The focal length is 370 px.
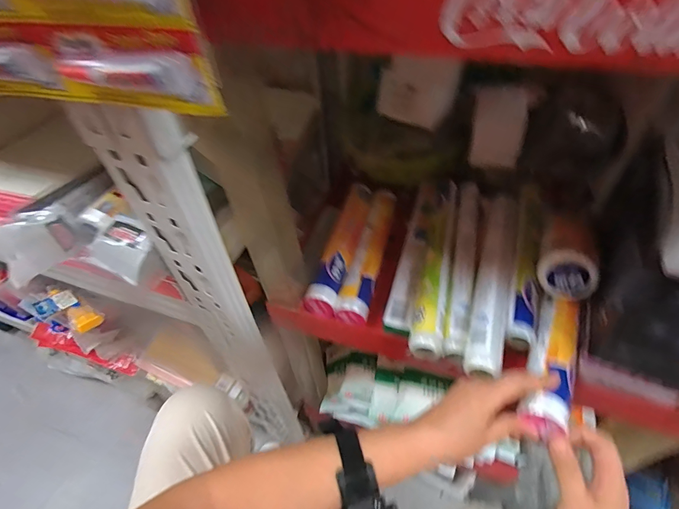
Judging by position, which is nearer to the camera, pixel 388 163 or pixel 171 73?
pixel 171 73

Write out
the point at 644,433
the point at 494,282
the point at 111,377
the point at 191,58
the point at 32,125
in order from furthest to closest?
1. the point at 111,377
2. the point at 32,125
3. the point at 644,433
4. the point at 494,282
5. the point at 191,58

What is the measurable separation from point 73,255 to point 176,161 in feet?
0.824

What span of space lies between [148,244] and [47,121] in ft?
1.376

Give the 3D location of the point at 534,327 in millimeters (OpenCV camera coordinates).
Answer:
(228, 85, 434)

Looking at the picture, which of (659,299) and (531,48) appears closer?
(531,48)

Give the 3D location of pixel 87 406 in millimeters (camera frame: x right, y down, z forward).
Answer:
(-912, 551, 1351)

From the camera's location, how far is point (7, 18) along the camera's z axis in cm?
23.1

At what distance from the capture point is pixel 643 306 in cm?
34.6

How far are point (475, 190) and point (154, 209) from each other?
1.537 feet

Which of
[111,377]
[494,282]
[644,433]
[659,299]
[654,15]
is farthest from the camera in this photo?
[111,377]

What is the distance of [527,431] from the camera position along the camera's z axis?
36.7 centimetres

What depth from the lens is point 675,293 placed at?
312 mm

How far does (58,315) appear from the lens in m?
0.756

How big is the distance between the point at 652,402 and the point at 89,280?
2.295 ft

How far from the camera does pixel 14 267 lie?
42.7cm

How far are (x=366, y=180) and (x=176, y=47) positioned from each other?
0.442 metres

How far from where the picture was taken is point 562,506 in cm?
34.1

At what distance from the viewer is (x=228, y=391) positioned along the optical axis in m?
0.761

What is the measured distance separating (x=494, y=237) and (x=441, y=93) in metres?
0.225

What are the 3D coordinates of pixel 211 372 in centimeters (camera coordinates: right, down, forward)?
(-28.0, 25.9, 81.6)

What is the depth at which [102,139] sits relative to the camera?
0.320 meters

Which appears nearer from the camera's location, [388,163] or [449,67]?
[449,67]
